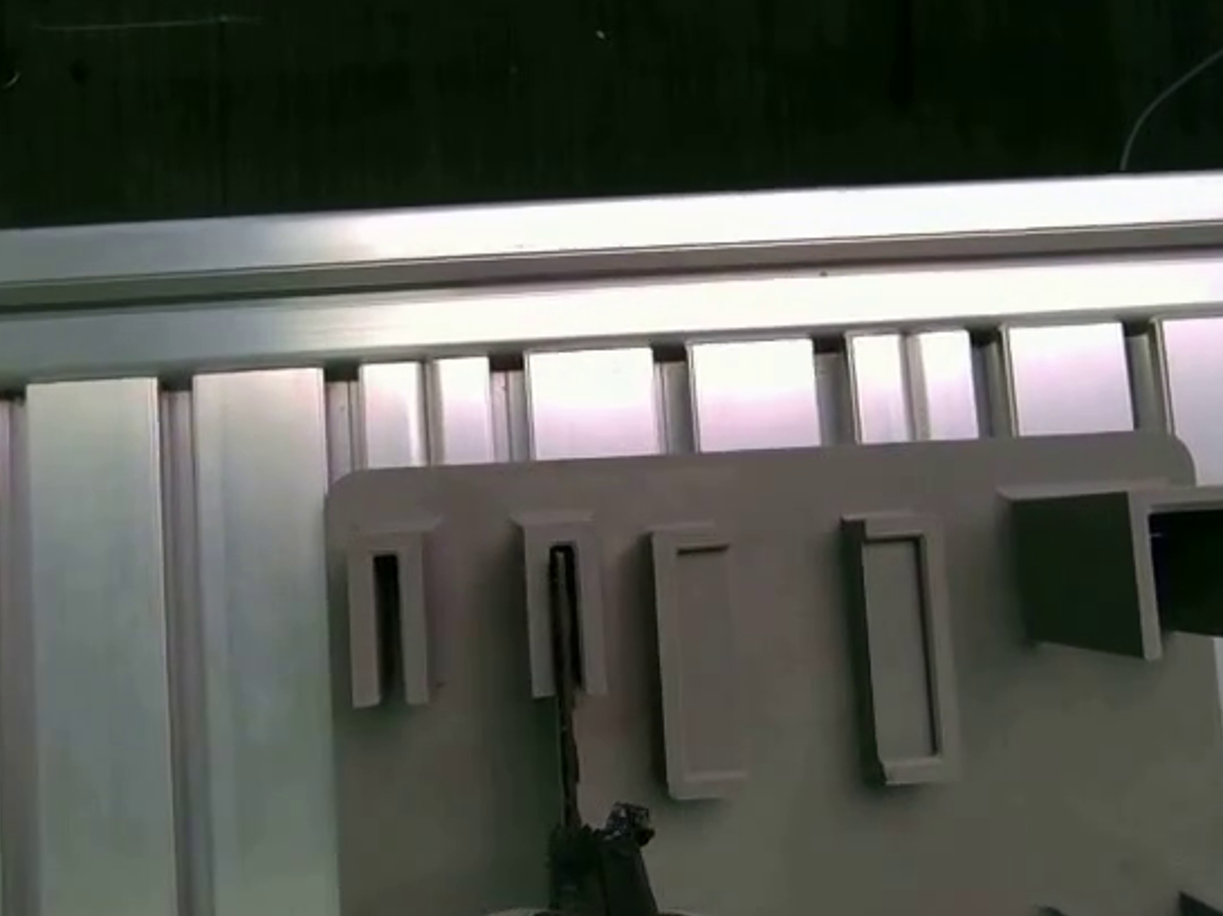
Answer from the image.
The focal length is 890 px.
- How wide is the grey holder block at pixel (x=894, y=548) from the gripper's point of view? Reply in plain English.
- That'd be about 2.0 centimeters.
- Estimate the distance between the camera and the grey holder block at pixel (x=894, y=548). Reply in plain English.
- It's about 19.8 centimeters away.
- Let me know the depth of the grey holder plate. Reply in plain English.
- 20.4 centimeters from the camera.
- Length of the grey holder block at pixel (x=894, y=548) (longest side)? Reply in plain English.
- Around 5.9 centimeters, longest side.
